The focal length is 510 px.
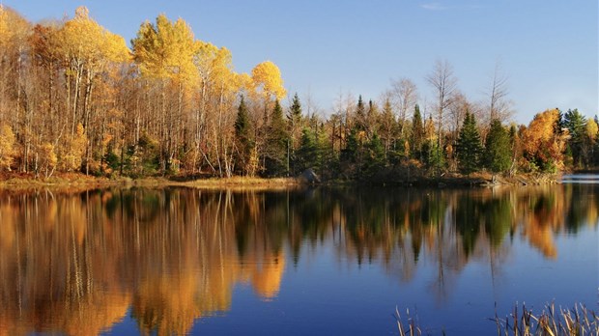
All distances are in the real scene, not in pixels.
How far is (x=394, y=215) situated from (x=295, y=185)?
2508cm

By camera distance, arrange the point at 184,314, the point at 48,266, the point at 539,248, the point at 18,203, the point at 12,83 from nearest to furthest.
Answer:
the point at 184,314 < the point at 48,266 < the point at 539,248 < the point at 18,203 < the point at 12,83

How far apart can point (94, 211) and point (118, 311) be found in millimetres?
16262

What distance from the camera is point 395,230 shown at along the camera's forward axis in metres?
19.4

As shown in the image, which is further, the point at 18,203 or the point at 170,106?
the point at 170,106

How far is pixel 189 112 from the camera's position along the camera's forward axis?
54125 millimetres

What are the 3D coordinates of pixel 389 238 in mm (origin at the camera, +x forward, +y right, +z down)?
(17406, 3075, 2417)

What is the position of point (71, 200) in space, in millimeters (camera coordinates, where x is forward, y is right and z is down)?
(29969, -13392, 1897)

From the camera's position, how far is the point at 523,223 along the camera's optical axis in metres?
21.0

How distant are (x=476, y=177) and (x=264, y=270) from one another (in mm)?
38727

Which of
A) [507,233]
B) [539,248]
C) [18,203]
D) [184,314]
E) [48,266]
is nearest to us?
[184,314]

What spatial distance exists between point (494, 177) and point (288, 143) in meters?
19.8

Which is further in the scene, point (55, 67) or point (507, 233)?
point (55, 67)

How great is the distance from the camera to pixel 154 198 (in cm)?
3284

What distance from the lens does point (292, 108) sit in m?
56.6

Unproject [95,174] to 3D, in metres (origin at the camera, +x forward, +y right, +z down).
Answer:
(46.09, -18.42, 0.57)

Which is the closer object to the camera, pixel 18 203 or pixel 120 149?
pixel 18 203

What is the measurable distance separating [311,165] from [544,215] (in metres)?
29.5

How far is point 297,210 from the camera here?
26750 millimetres

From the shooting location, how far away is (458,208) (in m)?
27.1

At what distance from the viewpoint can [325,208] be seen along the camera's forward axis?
28016mm

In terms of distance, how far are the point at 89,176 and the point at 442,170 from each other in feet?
106

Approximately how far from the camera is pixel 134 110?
5119cm
